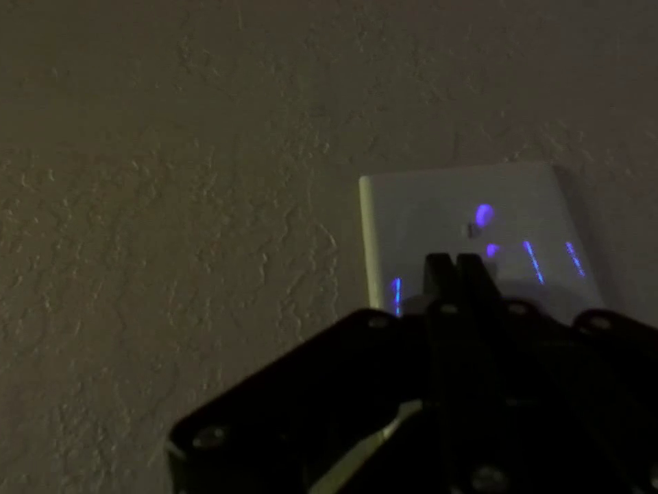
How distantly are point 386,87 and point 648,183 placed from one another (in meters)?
0.123

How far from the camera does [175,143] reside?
0.234 meters

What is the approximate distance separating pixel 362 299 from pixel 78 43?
0.220 meters

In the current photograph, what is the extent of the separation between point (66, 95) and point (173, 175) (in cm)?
8.5

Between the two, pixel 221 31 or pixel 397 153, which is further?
pixel 221 31

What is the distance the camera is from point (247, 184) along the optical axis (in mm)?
217

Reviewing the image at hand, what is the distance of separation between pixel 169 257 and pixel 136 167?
5.3cm

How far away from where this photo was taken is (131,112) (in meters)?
0.249

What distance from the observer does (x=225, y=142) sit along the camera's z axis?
0.760 ft

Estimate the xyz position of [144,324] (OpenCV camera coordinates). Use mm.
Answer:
(-66, 28, 186)

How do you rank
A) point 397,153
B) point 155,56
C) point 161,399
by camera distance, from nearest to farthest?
point 161,399 → point 397,153 → point 155,56

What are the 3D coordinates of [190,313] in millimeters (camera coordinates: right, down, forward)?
(-50, 24, 186)

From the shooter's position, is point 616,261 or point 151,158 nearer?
point 616,261

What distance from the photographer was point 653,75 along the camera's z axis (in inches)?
8.99

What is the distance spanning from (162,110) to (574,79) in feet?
0.647

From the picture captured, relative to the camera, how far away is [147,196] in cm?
21.9

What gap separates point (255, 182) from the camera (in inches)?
8.55

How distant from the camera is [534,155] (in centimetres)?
21.0

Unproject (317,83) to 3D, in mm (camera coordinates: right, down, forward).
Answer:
(-5, -80, 248)

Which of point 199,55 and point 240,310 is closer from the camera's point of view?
point 240,310

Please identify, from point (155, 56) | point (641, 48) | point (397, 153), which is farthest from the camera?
point (155, 56)

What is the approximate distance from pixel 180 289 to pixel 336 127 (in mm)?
99

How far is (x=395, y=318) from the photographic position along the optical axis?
0.123m
